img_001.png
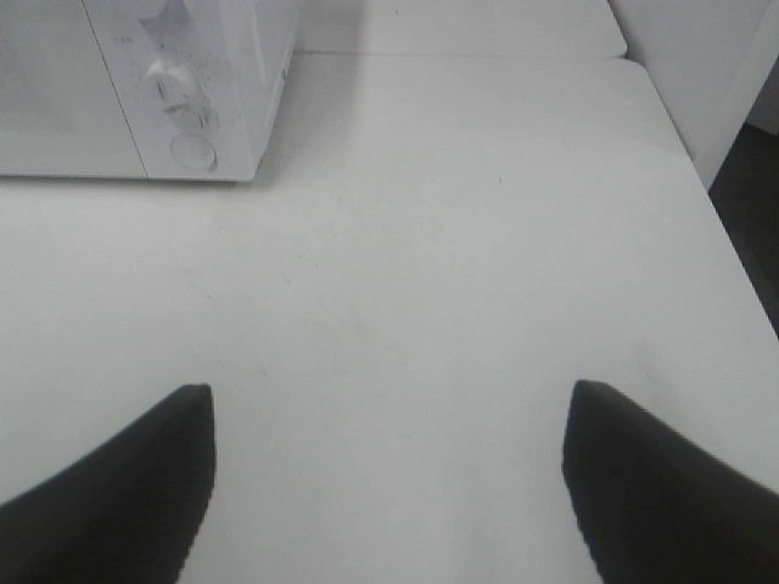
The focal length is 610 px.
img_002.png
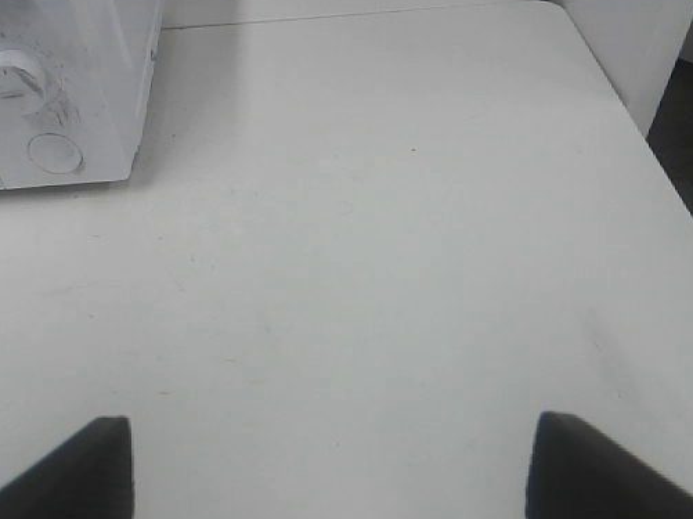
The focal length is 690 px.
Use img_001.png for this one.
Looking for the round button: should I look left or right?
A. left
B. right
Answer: A
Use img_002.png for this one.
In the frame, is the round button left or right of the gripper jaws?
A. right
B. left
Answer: B
